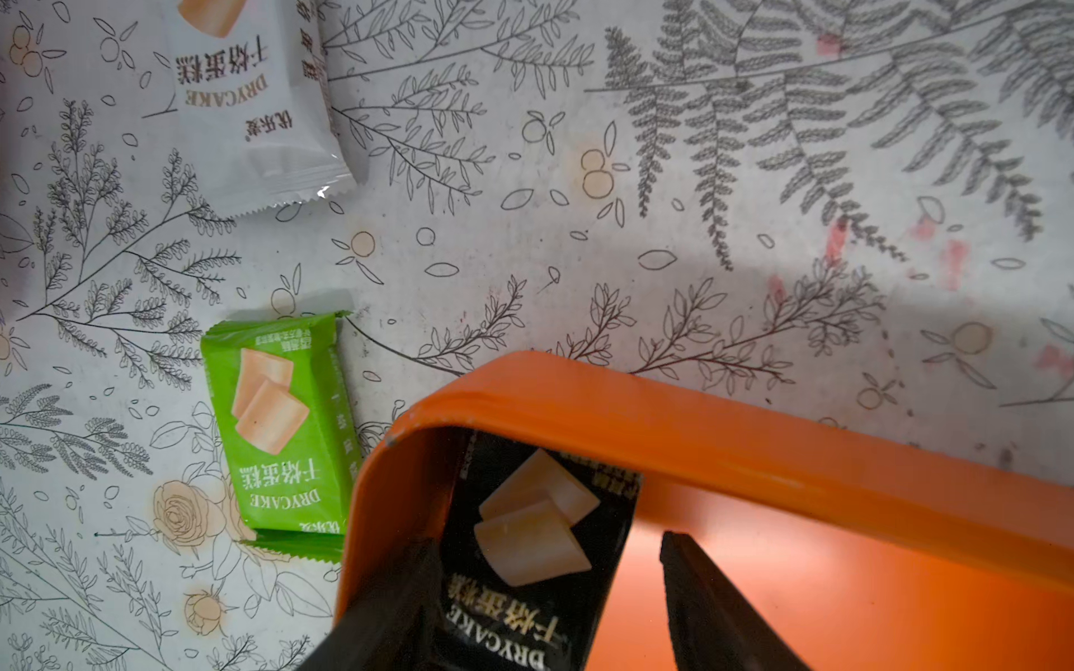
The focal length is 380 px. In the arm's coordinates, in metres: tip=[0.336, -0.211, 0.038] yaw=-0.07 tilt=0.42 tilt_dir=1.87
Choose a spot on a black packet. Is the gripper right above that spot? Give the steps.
Black packet: at (505, 627)
Spot straight below the gripper: (541, 549)
Gap right in the image ≈ -0.007 m
Gap up in the image ≈ -0.015 m
Image right, in the arm's axes = (cos(yaw), sin(yaw)) = (cos(-0.07), sin(-0.07)) = (0.998, -0.070)
Image up, in the arm's axes = (-sin(yaw), cos(yaw)) = (0.070, 0.998)
Move = gap right * image right + gap up * image up = -0.007 * (0.998, -0.070) + (-0.015) * (0.070, 0.998) = (-0.008, -0.014) m
Goal = tip + move = (0.336, -0.211) + (-0.008, -0.014) = (0.328, -0.225) m
Length of the move = sqrt((-0.008)^2 + (-0.014)^2) = 0.016 m
Lined up (within 0.02 m)? 0.016 < 0.02, so yes
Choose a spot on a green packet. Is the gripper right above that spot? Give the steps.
Green packet: at (277, 387)
Spot straight below the gripper: (541, 549)
Gap right in the image ≈ -0.088 m
Gap up in the image ≈ 0.033 m
Image right, in the arm's axes = (cos(yaw), sin(yaw)) = (cos(-0.07), sin(-0.07)) = (0.998, -0.070)
Image up, in the arm's axes = (-sin(yaw), cos(yaw)) = (0.070, 0.998)
Move = gap right * image right + gap up * image up = -0.088 * (0.998, -0.070) + 0.033 * (0.070, 0.998) = (-0.086, 0.039) m
Goal = tip + move = (0.336, -0.211) + (-0.086, 0.039) = (0.250, -0.172) m
Length of the move = sqrt((-0.086)^2 + 0.039^2) = 0.094 m
Lined up (within 0.02 m)? 0.094 >= 0.02, so no
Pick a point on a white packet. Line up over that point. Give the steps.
White packet: at (248, 64)
Spot straight below the gripper: (541, 549)
Gap right in the image ≈ -0.090 m
Gap up in the image ≈ 0.124 m
Image right, in the arm's axes = (cos(yaw), sin(yaw)) = (cos(-0.07), sin(-0.07)) = (0.998, -0.070)
Image up, in the arm's axes = (-sin(yaw), cos(yaw)) = (0.070, 0.998)
Move = gap right * image right + gap up * image up = -0.090 * (0.998, -0.070) + 0.124 * (0.070, 0.998) = (-0.081, 0.130) m
Goal = tip + move = (0.336, -0.211) + (-0.081, 0.130) = (0.255, -0.081) m
Length of the move = sqrt((-0.081)^2 + 0.130^2) = 0.153 m
Lined up already (within 0.02 m)? 0.153 >= 0.02, so no
